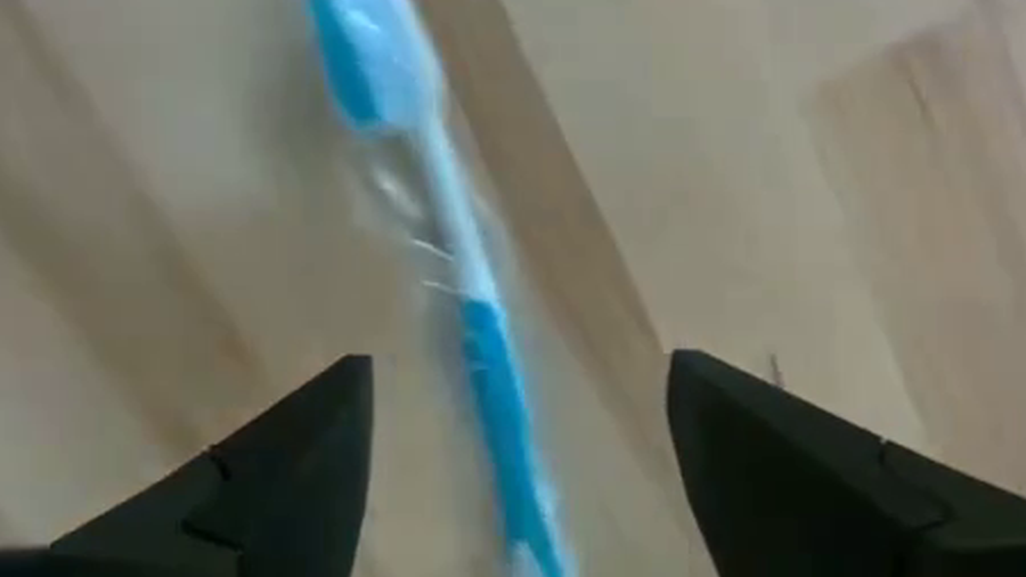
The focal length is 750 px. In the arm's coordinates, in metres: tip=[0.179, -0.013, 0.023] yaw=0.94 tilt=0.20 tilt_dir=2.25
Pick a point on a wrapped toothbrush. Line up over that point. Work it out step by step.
Wrapped toothbrush: pixel (450, 318)
Where the gripper would land: (510, 328)
Gap right in the image ≈ -0.011 m
Gap up in the image ≈ 0.002 m
Image right, in the arm's axes = (cos(yaw), sin(yaw)) = (cos(0.94), sin(0.94)) = (0.590, 0.808)
Image up, in the arm's axes = (-sin(yaw), cos(yaw)) = (-0.808, 0.590)
Move = gap right × image right + gap up × image up = -0.011 × (0.590, 0.808) + 0.002 × (-0.808, 0.590) = (-0.008, -0.008) m
Goal = tip + move = (0.179, -0.013) + (-0.008, -0.008) = (0.171, -0.021) m
Length of the move = √((-0.008)² + (-0.008)²) = 0.011 m
Lined up before the move (within 0.02 m)? 0.011 < 0.02, so yes
